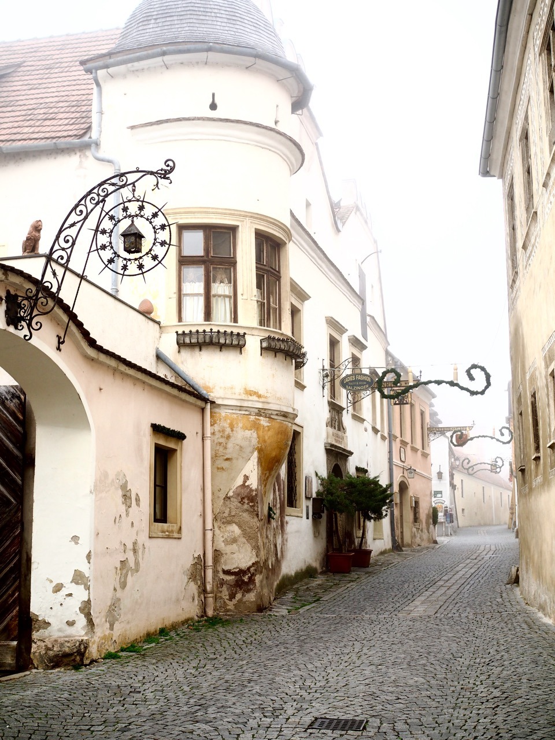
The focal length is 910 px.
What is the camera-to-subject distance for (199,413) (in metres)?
13.2

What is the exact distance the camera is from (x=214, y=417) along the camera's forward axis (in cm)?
1347

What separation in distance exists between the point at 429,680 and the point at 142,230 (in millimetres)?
8455

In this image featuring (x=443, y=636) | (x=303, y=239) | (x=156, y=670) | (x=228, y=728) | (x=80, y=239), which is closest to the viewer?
(x=228, y=728)

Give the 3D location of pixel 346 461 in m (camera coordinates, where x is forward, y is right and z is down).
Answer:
(22.67, 1.71, 2.27)

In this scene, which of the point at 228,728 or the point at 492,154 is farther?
the point at 492,154

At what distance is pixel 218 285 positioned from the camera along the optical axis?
13922 mm

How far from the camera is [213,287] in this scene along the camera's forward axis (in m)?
13.9

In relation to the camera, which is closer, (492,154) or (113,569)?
(113,569)

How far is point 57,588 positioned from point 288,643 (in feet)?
9.44

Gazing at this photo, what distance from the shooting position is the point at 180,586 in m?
12.1

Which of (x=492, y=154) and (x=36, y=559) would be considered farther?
(x=492, y=154)

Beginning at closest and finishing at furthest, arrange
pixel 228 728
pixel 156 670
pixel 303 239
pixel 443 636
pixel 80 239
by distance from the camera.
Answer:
pixel 228 728 < pixel 156 670 < pixel 443 636 < pixel 80 239 < pixel 303 239

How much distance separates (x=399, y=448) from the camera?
3130cm

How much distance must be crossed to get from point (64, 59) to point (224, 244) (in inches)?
323

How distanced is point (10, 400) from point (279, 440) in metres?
5.06

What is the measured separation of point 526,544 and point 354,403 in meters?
8.28

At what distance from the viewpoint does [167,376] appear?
13320 millimetres

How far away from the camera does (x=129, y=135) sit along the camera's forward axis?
14352 millimetres

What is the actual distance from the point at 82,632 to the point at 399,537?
22.9 meters

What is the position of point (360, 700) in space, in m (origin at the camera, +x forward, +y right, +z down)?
(7.38, 0.67, 2.68)

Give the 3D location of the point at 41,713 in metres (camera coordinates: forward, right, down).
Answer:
(6.97, -1.81, 2.63)

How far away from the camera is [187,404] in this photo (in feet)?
41.8
